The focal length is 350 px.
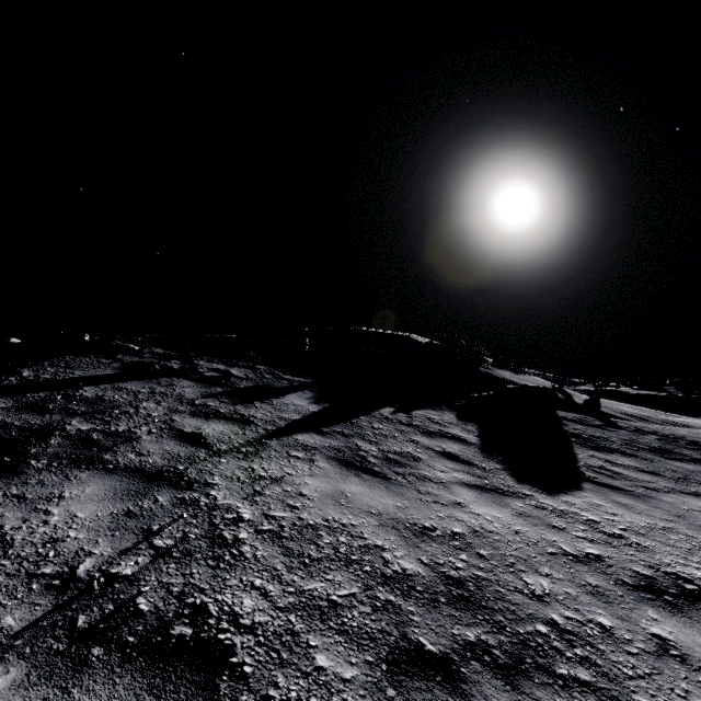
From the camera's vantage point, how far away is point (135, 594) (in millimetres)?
2287

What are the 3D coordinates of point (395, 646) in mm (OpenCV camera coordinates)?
(277, 1808, 2139)

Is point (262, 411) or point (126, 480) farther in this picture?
point (262, 411)

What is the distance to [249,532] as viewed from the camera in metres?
3.07

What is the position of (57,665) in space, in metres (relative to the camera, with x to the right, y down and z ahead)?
(-1.50, 1.61, 1.79)

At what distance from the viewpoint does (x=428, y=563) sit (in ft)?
9.69

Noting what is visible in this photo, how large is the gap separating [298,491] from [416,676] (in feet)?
7.16

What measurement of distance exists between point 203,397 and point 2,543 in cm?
432

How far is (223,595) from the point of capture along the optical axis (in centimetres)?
237

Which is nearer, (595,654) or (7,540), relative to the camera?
(595,654)

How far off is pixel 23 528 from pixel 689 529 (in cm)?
705

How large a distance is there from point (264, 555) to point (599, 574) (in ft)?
9.56

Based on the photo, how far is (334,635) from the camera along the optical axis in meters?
2.16

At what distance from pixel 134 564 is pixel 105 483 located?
1.37 meters

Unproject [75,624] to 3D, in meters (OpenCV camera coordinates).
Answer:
(-1.59, 1.58, 2.02)

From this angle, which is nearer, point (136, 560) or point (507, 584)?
point (136, 560)

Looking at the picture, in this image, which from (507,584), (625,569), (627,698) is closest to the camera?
(627,698)

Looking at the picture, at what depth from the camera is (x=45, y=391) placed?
5.77 metres

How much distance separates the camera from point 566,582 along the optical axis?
9.61 feet

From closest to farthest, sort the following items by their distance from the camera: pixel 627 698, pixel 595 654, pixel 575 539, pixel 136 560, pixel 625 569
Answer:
1. pixel 627 698
2. pixel 595 654
3. pixel 136 560
4. pixel 625 569
5. pixel 575 539

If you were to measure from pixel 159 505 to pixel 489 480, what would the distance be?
14.2 feet

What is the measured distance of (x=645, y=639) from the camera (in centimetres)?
243

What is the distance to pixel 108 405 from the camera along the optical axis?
221 inches
